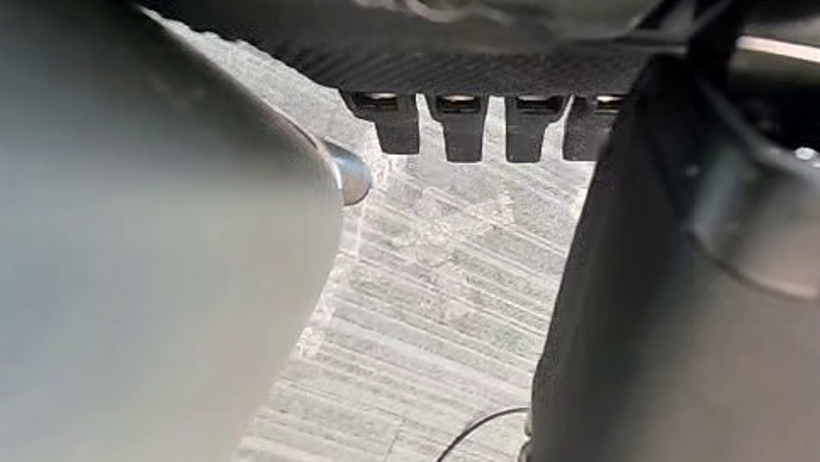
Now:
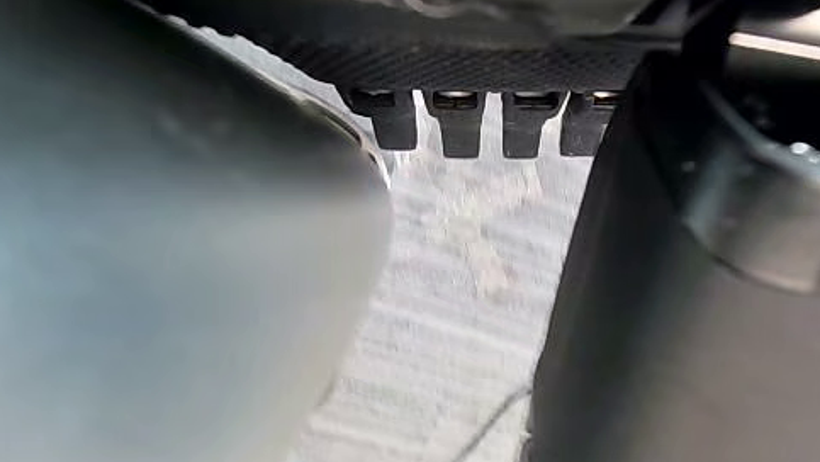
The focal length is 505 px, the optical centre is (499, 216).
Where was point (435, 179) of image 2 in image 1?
[410, 202]
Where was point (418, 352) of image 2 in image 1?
[379, 375]
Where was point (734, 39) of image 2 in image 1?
moved
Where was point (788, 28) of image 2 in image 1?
moved
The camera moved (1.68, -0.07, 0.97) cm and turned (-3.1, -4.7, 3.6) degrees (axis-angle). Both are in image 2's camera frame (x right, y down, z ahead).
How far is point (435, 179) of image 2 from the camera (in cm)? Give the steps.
Same point in image 1: (410, 202)
Lens distortion: small
With the camera's turn undone = (410, 202) rotated by (3.1, 4.7, -3.6) degrees = (450, 179)
Shift in x = 450 - 435 = 15 px
Pixels from centre = 450 - 499 = -49 px
Depth = (focal length * move right - pixels from centre * move ahead) / shift = (505 * 1.68 - (-49) * 0.97) / 15 = (848.4 - (-47.53)) / 15 = 895.93 / 15 = 59.7 cm
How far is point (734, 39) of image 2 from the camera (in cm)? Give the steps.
Same point in image 1: it moved, so can't triangulate
Depth: about 4.8 cm
